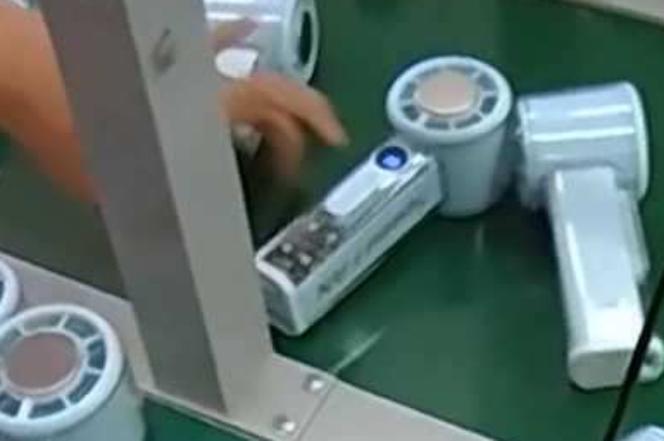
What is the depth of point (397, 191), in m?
0.57
